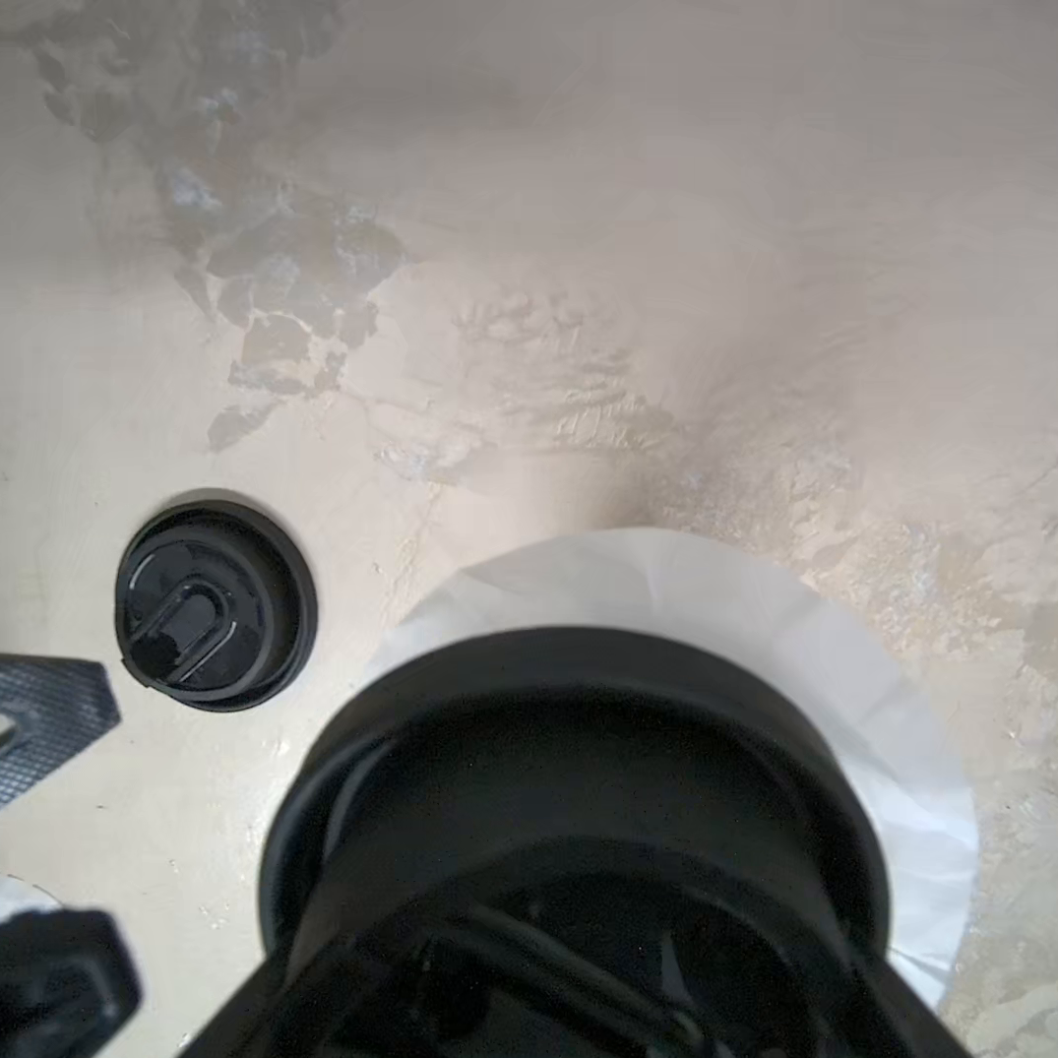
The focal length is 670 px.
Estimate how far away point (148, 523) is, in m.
0.296
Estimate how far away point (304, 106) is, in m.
0.268
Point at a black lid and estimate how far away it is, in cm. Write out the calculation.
Position in the image: (213, 572)
Opposite edges: (116, 606), (316, 606)
Size in the image = 316 - 116 = 200 px
True size ≈ 8.3 cm
Distance = focal length · true size / size in the image = 670 · 8.3 / 200 = 27.8 cm
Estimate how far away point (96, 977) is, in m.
0.082
